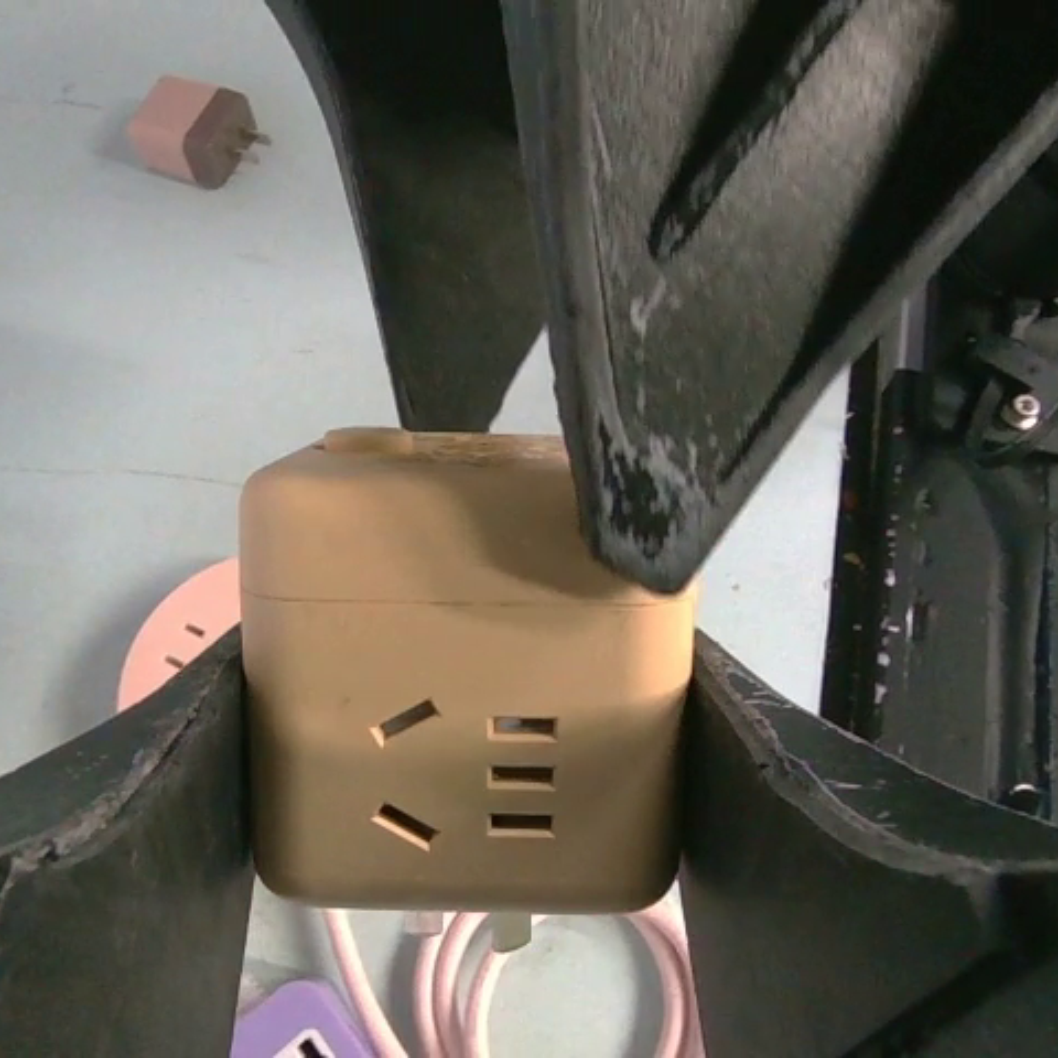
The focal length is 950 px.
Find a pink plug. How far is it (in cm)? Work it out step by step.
Position in the image: (192, 131)
Edge pixels: (136, 112), (249, 150)
Apparent span = √((249 − 136)² + (150 − 112)²) = 119 px
Physical span ≈ 5.3 cm
Depth = focal length × physical span ÷ apparent span = 950 × 5.3 ÷ 119 = 42.3 cm
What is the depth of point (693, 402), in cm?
9.6
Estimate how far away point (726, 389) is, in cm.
9.7
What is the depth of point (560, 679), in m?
0.112
